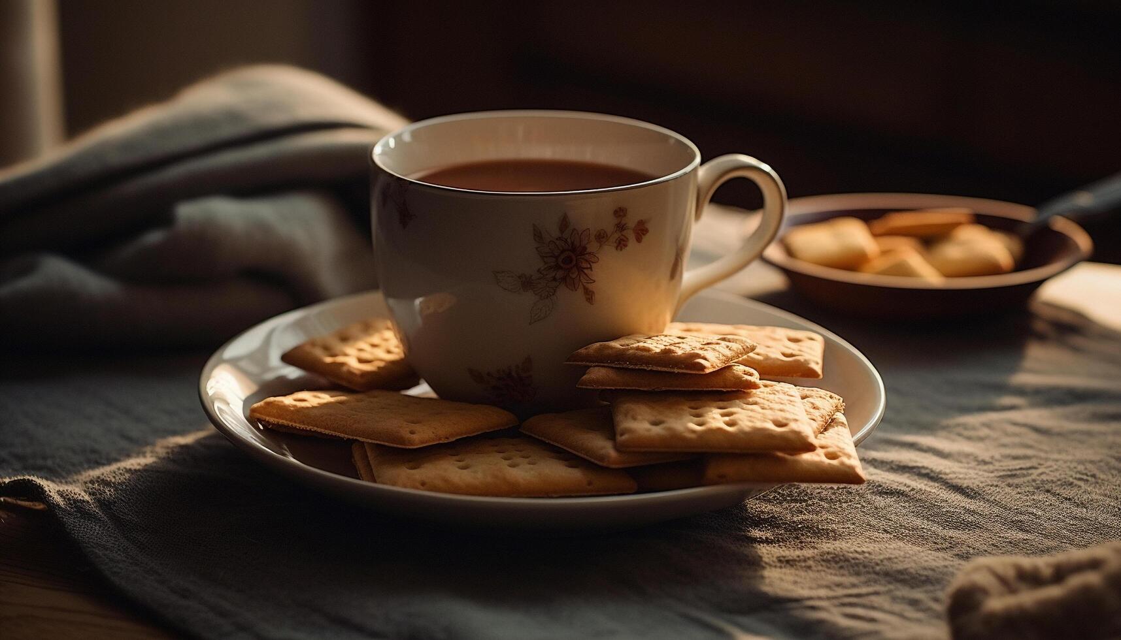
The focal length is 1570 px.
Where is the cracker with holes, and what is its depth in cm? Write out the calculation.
Location: (497, 469)
Edge pixels: (371, 461), (633, 481)
Apparent size = sqrt((633 - 371)^2 + (481 - 461)^2) = 263 px
True size: about 6.2 cm
Depth = focal length * true size / apparent size = 1570 * 6.2 / 263 = 37.0 cm
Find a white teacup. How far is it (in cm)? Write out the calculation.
Location: (540, 249)
Edge pixels: (382, 289), (782, 189)
Apparent size = sqrt((782 - 382)^2 + (289 - 189)^2) = 412 px
True size: about 11.0 cm
Depth = focal length * true size / apparent size = 1570 * 11.0 / 412 = 41.9 cm
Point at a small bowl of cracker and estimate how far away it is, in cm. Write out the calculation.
Location: (920, 255)
Edge pixels: (763, 253), (1089, 255)
Apparent size = sqrt((1089 - 763)^2 + (255 - 253)^2) = 326 px
True size: about 11.5 cm
Depth = focal length * true size / apparent size = 1570 * 11.5 / 326 = 55.4 cm
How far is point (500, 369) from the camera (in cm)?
42.0
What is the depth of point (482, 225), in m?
0.399
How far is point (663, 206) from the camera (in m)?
0.415
